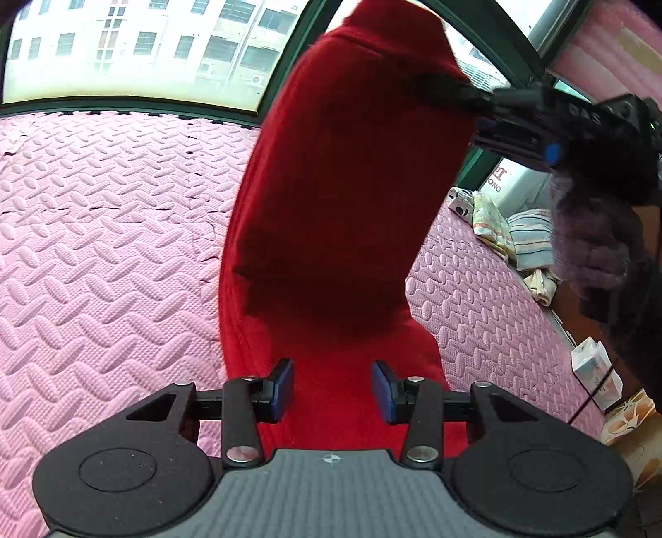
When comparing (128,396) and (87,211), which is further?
(87,211)

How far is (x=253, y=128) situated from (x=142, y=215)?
0.342m

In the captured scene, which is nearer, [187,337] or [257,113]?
[187,337]

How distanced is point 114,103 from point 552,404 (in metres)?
0.842

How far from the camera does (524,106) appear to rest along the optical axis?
0.366ft

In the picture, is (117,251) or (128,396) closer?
(128,396)

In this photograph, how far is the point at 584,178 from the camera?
0.445 feet

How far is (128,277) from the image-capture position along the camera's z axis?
19.8cm

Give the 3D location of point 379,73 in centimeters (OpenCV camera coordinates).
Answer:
(2.4, -11.3, 12.9)

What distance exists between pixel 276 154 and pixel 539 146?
0.185 meters

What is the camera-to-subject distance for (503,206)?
100.9 centimetres

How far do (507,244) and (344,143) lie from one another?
1.995ft

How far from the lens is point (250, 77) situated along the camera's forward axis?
1.507ft

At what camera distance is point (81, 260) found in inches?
7.25

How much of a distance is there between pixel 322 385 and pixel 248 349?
45 mm

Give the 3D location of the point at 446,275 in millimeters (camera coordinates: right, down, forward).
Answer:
(163, -24, 422)

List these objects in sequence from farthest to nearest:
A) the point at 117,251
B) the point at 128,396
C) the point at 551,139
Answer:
the point at 117,251 > the point at 128,396 > the point at 551,139

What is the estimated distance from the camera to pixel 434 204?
0.608ft

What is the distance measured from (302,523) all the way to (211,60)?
617mm

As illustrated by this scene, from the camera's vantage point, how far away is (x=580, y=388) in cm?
39.4

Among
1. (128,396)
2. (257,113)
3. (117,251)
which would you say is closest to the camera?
(128,396)

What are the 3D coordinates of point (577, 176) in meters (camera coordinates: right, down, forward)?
(0.156, -0.073, 0.140)

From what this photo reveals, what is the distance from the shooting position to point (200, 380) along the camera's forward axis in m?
0.177
